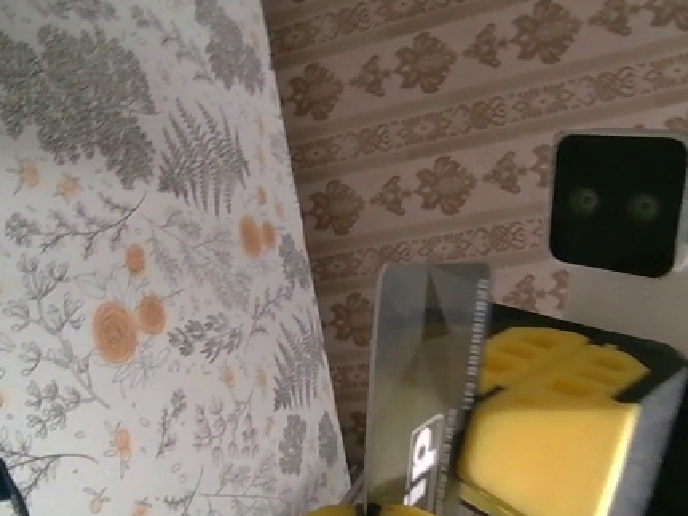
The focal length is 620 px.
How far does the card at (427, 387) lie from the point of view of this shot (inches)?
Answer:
4.0 in
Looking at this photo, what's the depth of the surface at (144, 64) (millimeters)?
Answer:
472 mm
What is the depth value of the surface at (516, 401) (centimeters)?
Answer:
12.8 cm
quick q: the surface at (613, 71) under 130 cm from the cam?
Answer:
yes
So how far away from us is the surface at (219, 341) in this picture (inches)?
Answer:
19.8 in
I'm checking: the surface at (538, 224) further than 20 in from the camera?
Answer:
yes
